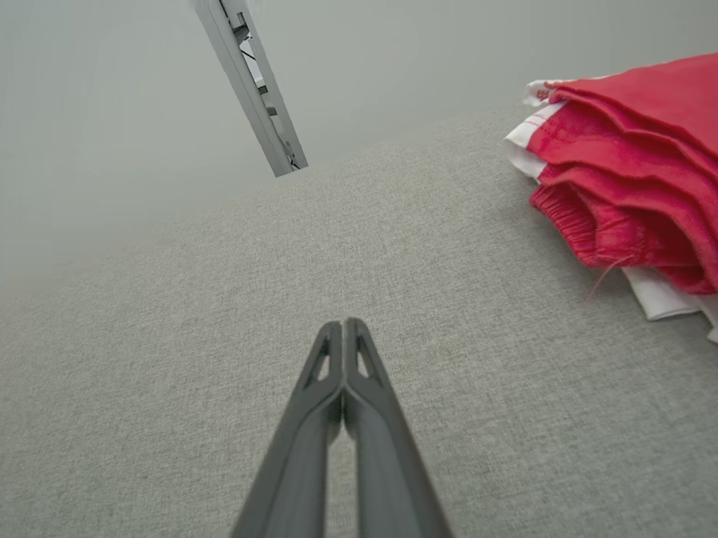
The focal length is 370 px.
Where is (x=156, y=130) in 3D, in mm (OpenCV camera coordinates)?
(-342, -235, 620)

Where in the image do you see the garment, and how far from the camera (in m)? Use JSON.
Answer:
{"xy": [698, 187], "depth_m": 0.124}

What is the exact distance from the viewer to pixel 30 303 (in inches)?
12.92

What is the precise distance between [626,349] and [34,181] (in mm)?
859

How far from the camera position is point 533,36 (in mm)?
606

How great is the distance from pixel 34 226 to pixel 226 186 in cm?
38.2

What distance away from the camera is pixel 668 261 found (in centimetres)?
14.3

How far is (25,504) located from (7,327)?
0.719 feet

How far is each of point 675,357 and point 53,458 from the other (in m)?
0.290

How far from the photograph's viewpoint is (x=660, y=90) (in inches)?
6.64

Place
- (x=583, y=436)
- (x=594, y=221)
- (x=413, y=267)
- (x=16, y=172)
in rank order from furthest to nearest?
(x=16, y=172) → (x=413, y=267) → (x=594, y=221) → (x=583, y=436)

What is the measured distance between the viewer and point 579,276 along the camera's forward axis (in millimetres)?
178

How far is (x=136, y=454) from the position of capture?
16.5 centimetres

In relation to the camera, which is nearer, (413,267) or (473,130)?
(413,267)

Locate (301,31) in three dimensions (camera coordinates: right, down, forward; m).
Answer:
(-0.089, -0.360, 0.579)

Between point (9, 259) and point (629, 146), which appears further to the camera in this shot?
point (9, 259)

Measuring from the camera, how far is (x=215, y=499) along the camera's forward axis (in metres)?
0.141

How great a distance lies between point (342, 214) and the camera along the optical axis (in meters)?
0.279
